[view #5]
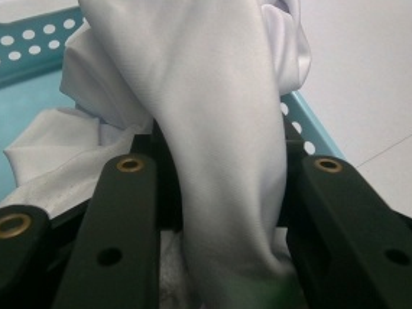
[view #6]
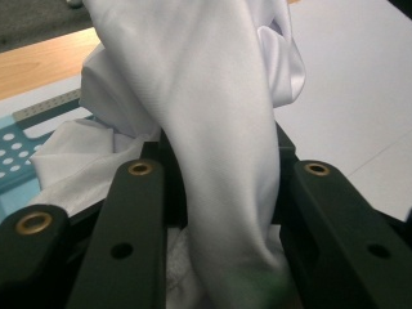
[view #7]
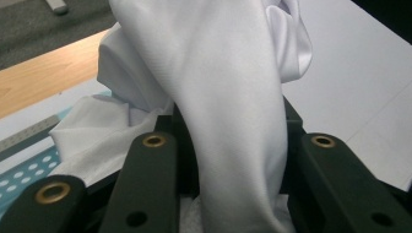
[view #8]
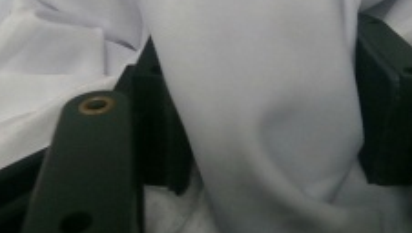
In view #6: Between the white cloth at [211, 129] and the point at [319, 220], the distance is 3.7cm.
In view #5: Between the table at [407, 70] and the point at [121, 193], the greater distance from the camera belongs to the table at [407, 70].
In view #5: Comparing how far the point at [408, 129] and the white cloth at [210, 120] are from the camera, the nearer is the white cloth at [210, 120].
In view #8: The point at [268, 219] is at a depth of 8.1cm.
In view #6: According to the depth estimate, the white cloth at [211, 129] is 8.1cm from the camera.
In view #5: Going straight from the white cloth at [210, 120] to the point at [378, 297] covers 5.0cm.
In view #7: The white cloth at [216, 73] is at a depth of 8.4cm.
